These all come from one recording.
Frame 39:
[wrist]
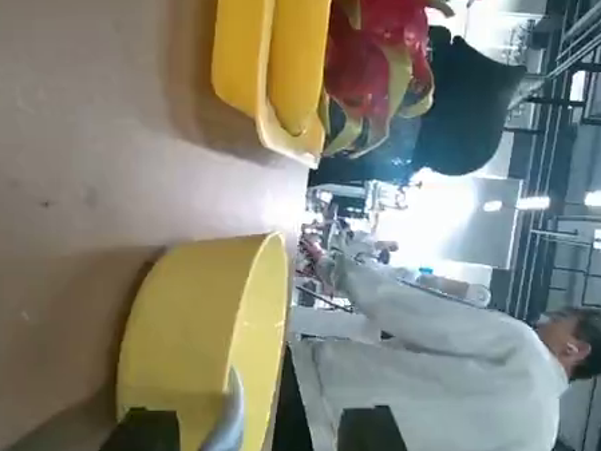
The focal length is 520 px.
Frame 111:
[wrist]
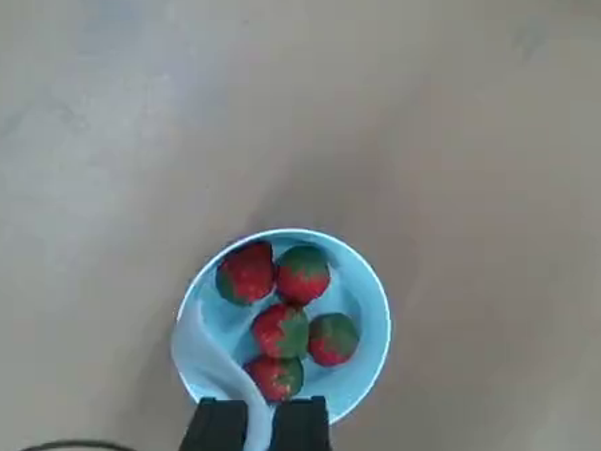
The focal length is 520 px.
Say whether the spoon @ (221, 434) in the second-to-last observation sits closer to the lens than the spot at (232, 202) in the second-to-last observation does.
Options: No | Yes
Yes
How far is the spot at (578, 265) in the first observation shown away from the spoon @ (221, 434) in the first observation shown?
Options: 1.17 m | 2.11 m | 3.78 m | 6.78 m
6.78 m
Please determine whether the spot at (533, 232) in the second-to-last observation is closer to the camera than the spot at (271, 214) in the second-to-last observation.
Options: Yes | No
No
